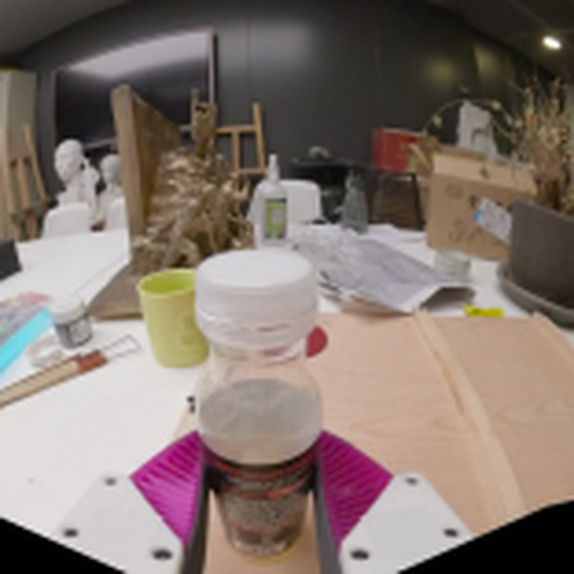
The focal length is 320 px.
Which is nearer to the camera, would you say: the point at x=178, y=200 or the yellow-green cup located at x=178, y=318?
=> The yellow-green cup located at x=178, y=318
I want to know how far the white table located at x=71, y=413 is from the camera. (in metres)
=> Around 0.265 m
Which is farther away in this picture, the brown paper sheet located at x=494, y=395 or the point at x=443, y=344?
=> The point at x=443, y=344
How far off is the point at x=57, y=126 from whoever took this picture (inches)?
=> Around 76.4 in
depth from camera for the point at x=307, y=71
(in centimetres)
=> Around 204.0 cm
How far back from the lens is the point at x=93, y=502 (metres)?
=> Around 0.069 m
